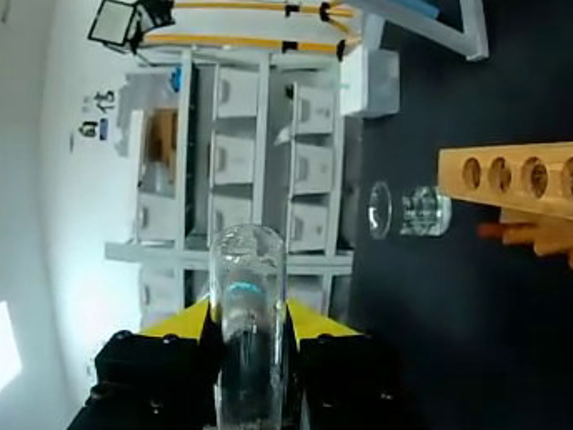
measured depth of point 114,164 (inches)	88.1
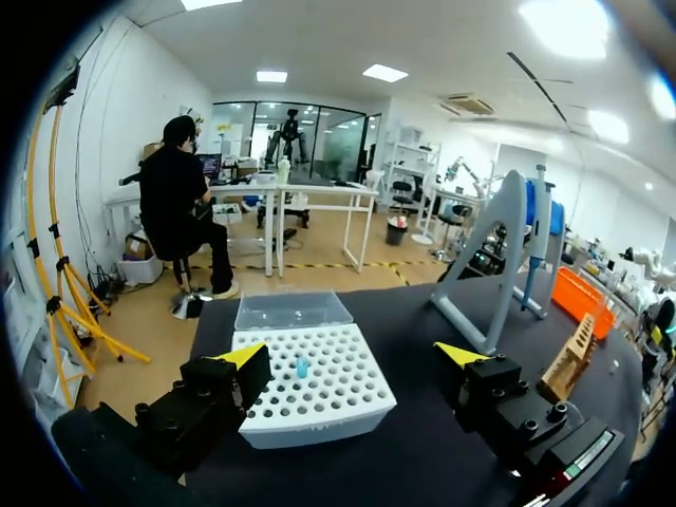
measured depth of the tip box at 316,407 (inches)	5.7
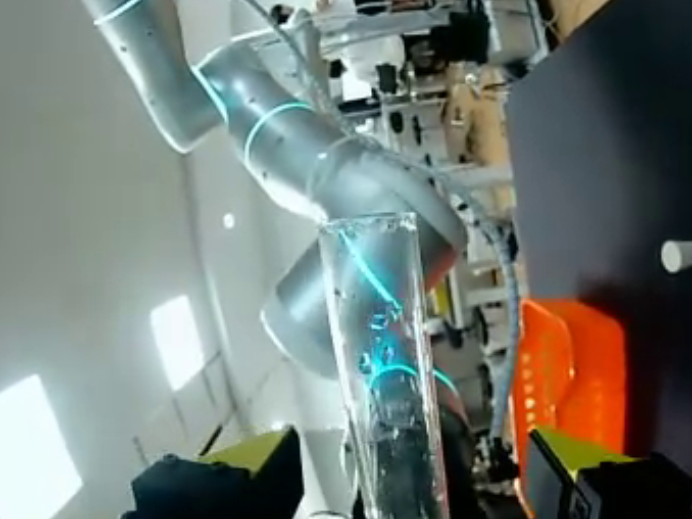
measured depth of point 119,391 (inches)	88.9
